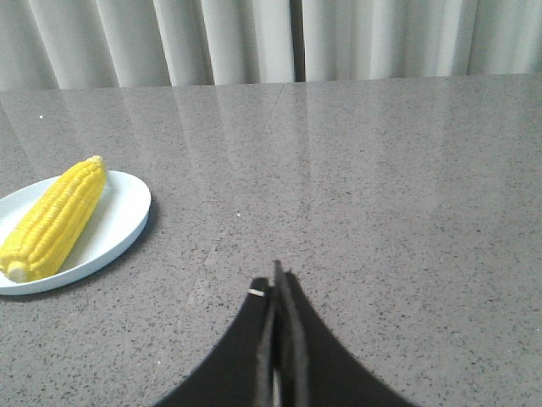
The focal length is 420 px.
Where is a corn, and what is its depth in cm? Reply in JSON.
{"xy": [35, 250], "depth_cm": 34.5}
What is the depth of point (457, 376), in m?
0.260
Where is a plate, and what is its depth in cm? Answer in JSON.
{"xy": [117, 220], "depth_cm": 42.9}
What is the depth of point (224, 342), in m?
0.081
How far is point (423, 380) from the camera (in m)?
0.261
